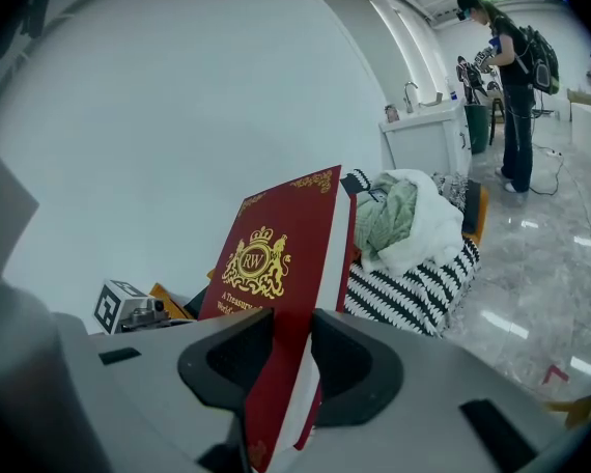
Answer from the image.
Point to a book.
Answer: x=279, y=291
